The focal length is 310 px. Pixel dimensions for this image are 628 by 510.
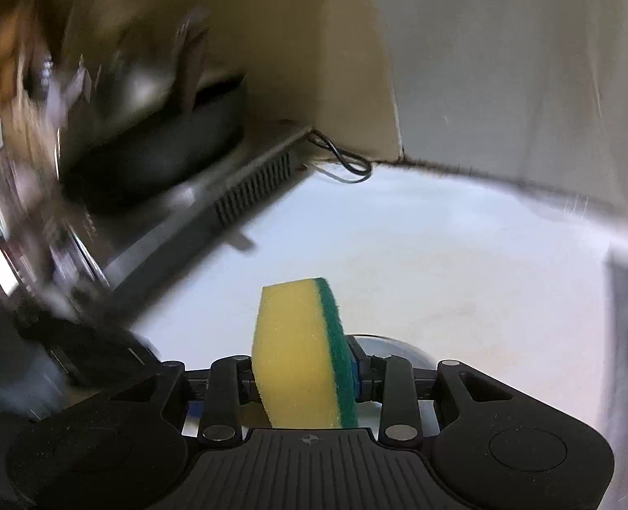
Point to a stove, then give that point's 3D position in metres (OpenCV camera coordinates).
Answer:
(243,188), at (-0.087, -0.084, 0.378)

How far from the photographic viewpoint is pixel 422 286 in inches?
10.60

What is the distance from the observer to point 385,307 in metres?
0.261

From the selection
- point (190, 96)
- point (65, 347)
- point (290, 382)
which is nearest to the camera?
point (290, 382)

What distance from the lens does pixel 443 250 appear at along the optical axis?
0.295m

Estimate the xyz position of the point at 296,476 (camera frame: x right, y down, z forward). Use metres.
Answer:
(-0.003, 0.037, 0.043)

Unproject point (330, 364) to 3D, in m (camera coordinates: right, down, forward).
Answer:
(0.005, 0.031, 0.085)

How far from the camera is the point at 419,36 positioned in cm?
28.5

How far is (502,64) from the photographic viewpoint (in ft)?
0.819

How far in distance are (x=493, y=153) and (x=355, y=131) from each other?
0.202 meters

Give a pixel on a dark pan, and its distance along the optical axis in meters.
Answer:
[164,155], 0.284 meters

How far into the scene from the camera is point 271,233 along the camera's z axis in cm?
38.1

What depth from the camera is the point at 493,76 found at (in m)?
0.268

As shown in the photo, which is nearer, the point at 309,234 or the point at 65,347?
the point at 65,347

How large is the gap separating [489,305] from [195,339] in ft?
0.892

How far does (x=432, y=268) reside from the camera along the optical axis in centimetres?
28.2

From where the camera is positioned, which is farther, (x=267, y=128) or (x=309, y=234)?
(x=267, y=128)

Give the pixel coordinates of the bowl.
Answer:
(397, 348)

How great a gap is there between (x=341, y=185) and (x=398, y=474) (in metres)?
0.416

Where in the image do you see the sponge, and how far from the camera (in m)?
(299, 359), 0.086 m
